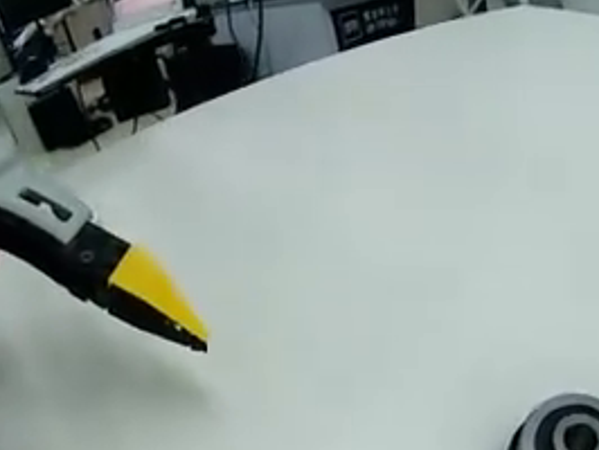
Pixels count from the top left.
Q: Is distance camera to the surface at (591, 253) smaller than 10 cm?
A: No
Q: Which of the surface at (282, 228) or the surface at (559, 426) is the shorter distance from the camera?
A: The surface at (559, 426)
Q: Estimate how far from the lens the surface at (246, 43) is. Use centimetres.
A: 252.2 cm
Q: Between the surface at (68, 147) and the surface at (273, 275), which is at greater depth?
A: The surface at (68, 147)
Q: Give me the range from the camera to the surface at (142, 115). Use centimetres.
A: 349.8 cm
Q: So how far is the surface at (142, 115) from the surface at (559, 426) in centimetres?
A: 371.9 cm
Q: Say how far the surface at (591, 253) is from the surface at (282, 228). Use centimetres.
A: 18.8 cm
